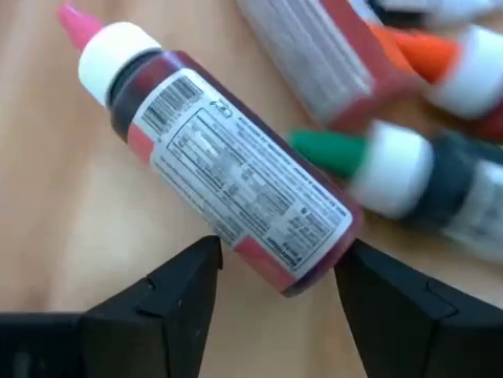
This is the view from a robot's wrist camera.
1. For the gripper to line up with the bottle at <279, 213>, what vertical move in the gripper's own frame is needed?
20 mm up
